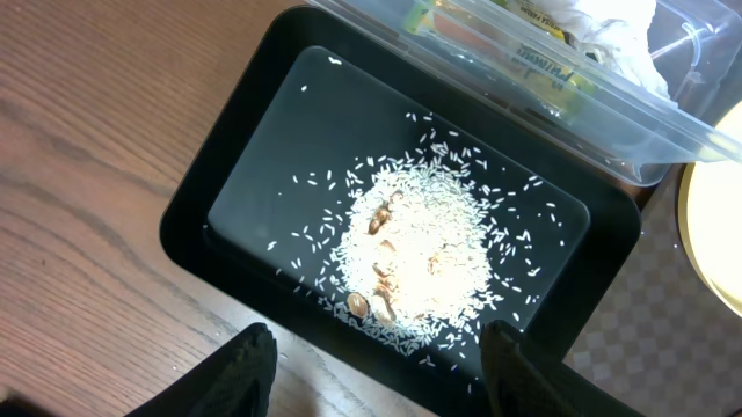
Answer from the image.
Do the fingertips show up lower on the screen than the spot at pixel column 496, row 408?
no
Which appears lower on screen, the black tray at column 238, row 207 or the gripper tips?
the gripper tips
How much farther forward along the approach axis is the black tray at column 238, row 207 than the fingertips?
around 178 mm
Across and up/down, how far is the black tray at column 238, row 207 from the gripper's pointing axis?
99 mm left, 49 mm down
